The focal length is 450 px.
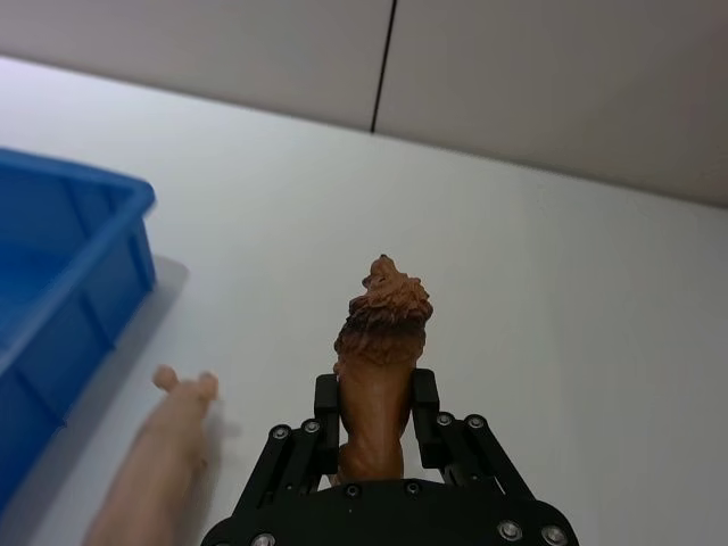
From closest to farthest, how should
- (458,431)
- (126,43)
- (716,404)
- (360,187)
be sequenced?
1. (458,431)
2. (716,404)
3. (360,187)
4. (126,43)

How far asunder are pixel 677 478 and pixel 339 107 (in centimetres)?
42.4

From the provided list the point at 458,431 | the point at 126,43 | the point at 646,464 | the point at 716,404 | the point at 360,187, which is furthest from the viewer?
the point at 126,43

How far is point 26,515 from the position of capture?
20.3cm

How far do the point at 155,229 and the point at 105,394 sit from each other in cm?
14.1

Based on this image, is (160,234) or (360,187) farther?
(360,187)

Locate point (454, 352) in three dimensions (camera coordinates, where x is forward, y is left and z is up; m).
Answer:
(0.296, -0.061, -0.052)

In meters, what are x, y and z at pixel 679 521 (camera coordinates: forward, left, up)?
(0.234, -0.168, -0.131)

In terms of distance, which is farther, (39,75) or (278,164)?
(39,75)

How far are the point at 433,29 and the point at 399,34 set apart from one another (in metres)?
0.032

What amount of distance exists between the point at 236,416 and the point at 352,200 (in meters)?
0.215

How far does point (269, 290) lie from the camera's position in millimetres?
315

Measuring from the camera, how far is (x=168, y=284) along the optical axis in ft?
1.003

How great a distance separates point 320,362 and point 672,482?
0.212 metres

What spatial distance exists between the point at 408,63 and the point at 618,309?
0.293 m

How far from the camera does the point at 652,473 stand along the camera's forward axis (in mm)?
251

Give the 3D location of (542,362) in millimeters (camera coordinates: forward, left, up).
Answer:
(297, -120, -59)

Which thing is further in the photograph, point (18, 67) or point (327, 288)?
point (18, 67)

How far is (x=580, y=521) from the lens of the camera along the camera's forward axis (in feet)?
0.753

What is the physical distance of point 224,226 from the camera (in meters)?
0.355

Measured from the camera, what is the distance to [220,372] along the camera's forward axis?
26.6cm

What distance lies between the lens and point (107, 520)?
0.165m

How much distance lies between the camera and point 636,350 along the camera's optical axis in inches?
12.29
